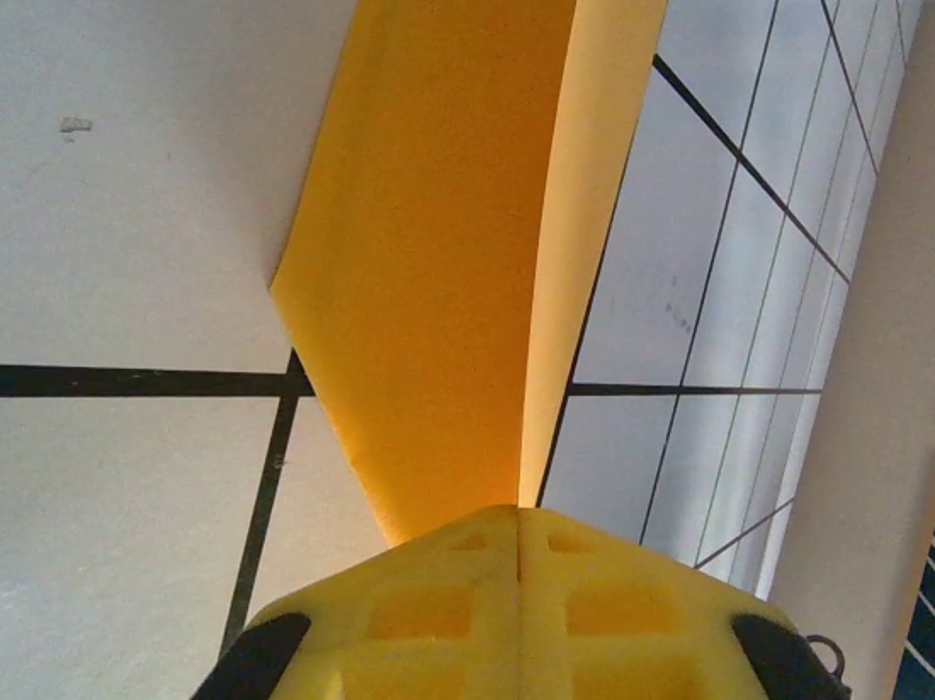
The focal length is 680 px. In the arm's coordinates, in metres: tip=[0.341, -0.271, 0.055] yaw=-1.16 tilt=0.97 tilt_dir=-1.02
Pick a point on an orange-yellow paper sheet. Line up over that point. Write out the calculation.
Orange-yellow paper sheet: at (487, 95)
Going straight down, the gripper lands at: (299, 442)
Error right in the image ≈ 0.053 m
Error up in the image ≈ 0.056 m
Image right, in the arm's axes = (cos(yaw), sin(yaw)) = (cos(-1.16), sin(-1.16)) = (0.399, -0.917)
Image up, in the arm's axes = (-sin(yaw), cos(yaw)) = (0.917, 0.399)
Move = error right · image right + error up · image up = 0.053 · (0.399, -0.917) + 0.056 · (0.917, 0.399) = (0.072, -0.026) m
Goal = tip + move = (0.341, -0.271) + (0.072, -0.026) = (0.413, -0.297) m
Distance to move = √(0.072² + (-0.026)²) = 0.077 m
Lined up already (within 0.02 m)? 0.077 ≥ 0.02, so no
